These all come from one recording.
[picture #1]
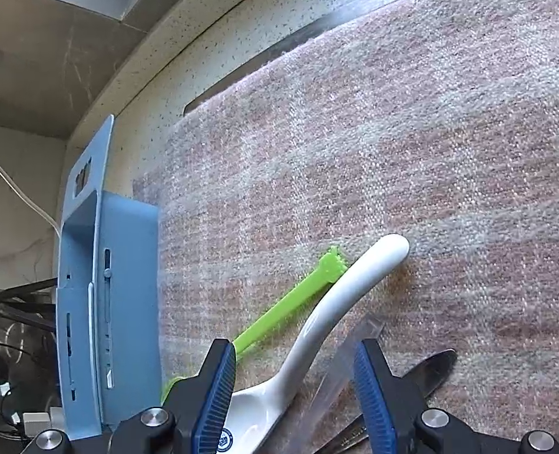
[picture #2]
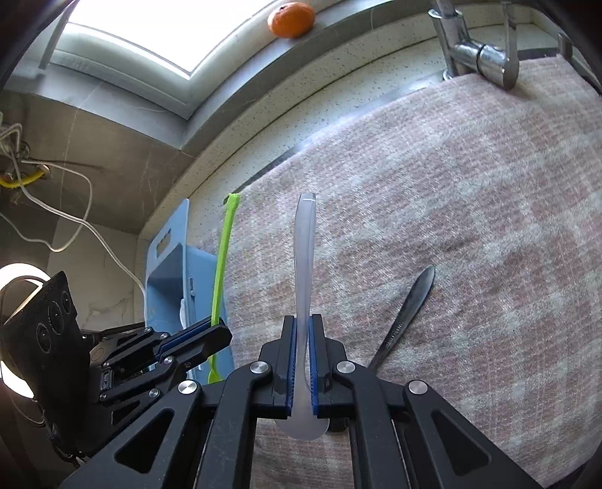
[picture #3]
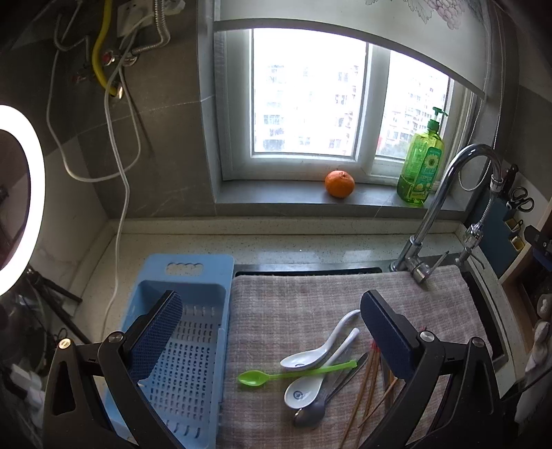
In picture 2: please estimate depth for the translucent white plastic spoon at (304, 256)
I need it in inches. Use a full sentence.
The translucent white plastic spoon at (304, 256) appears at a camera distance of 4.7 inches.

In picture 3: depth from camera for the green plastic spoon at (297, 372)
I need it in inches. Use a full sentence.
The green plastic spoon at (297, 372) has a depth from the camera of 9.9 inches.

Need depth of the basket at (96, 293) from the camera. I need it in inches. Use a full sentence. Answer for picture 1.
From the look of it, the basket at (96, 293) is 9.3 inches from the camera.

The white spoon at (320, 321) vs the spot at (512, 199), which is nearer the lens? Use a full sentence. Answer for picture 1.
Comparing how far the white spoon at (320, 321) and the spot at (512, 199) are from the camera, the nearer is the spot at (512, 199).

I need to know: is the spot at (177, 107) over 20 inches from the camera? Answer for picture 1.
Nope

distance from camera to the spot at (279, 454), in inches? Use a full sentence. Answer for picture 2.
Looking through the camera, the spot at (279, 454) is about 7.0 inches away.

